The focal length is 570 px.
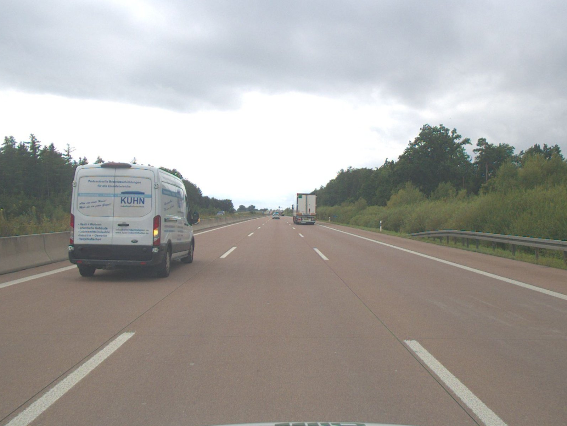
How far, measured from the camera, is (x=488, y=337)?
7.23m

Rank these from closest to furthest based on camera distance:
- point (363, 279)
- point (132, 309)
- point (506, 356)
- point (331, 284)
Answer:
point (506, 356) < point (132, 309) < point (331, 284) < point (363, 279)

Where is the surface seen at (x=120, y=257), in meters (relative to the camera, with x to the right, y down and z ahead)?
(-2.88, 0.75, 10.13)

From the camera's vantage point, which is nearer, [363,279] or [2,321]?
[2,321]

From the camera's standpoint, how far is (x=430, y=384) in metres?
5.26

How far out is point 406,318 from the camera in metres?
8.56

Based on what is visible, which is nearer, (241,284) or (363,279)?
(241,284)

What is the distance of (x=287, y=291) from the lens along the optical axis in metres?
11.3

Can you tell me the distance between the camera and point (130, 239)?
10152 millimetres

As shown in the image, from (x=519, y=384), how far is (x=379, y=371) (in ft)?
4.22

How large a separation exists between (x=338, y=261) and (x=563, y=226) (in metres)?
11.1

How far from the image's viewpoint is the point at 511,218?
96.3ft

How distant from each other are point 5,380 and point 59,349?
1.23 meters

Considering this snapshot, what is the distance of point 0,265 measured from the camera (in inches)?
532

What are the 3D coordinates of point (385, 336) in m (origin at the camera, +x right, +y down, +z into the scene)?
(1.29, 1.49, 7.26)

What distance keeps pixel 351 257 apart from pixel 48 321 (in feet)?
44.2

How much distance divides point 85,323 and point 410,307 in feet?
16.8

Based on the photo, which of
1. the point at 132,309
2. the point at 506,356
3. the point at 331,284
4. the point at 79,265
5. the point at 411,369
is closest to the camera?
the point at 411,369

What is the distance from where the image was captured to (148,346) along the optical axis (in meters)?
6.66

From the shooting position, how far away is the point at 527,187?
118ft

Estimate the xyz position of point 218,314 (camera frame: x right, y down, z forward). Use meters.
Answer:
(-0.98, 1.45, 8.67)

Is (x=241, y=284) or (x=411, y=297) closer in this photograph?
(x=411, y=297)

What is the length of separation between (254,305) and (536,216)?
21.1 meters
